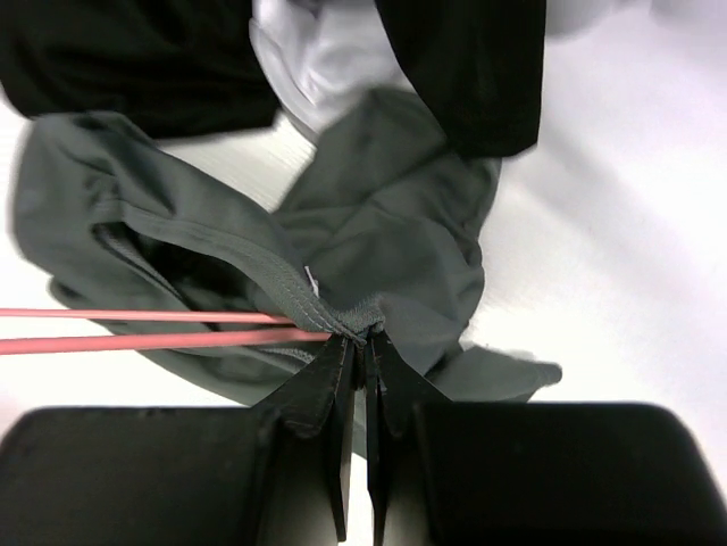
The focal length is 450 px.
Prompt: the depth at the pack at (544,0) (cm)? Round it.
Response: I'd need a view that shows the pack, and this one doesn't.

Prompt: Depth reading at the point at (461,88) (cm)? Round it.
Response: roughly 17 cm

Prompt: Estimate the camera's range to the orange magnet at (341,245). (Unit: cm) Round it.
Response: I can't answer that: there isn't an orange magnet in the photo.

Prompt: Give me the depth of the point at (613,289). (Unit: cm) Round it.
Response: roughly 32 cm

